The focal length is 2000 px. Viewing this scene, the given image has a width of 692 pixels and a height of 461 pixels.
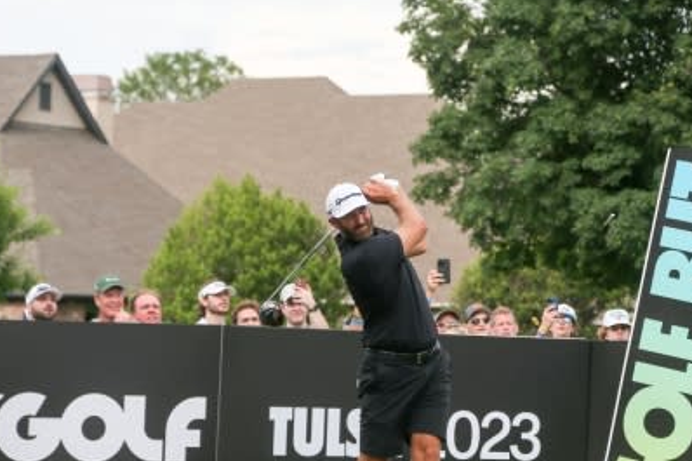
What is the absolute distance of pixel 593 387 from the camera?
1376cm

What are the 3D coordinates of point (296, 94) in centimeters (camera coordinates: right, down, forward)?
(-165, -451, 6665)

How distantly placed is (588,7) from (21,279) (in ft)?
49.6

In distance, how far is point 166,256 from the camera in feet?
170

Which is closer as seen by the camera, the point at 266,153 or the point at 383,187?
the point at 383,187

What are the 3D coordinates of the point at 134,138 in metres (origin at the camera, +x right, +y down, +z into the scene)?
(-7.17, -3.13, 68.15)

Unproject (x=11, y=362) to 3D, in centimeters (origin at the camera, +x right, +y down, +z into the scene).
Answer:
(-210, 83, 1259)

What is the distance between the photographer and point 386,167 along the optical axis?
2409 inches

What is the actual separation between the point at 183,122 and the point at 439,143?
1098 inches

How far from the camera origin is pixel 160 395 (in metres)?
12.9

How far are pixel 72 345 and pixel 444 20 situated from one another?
97.9ft

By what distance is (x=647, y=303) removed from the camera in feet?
44.2

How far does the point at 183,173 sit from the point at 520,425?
177 feet

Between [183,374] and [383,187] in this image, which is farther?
[183,374]

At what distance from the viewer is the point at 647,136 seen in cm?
3775

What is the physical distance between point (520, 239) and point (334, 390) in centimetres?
2748

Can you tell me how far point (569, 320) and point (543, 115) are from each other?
23.4m

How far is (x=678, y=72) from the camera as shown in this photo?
37697mm

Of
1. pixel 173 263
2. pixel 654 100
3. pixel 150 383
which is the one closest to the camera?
pixel 150 383

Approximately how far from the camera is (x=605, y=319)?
15285 millimetres

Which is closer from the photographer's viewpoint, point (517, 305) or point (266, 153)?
point (517, 305)

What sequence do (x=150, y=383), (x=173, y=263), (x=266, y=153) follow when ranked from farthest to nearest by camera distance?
(x=266, y=153), (x=173, y=263), (x=150, y=383)

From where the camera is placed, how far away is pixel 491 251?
41.5 meters
